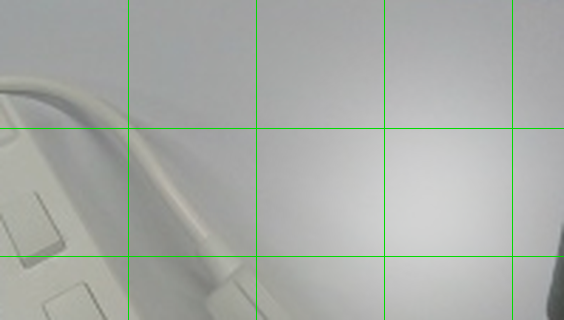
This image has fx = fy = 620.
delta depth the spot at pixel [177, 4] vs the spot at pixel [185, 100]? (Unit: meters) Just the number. 0.056
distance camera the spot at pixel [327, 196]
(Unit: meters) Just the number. 0.230
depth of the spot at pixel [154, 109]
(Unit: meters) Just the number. 0.267
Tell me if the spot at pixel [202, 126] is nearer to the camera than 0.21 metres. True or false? false
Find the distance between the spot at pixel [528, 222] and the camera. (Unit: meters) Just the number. 0.220
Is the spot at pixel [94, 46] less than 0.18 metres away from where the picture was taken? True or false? false
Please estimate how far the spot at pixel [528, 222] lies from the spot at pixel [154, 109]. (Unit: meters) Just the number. 0.154
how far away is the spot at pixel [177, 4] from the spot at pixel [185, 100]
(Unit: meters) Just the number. 0.081
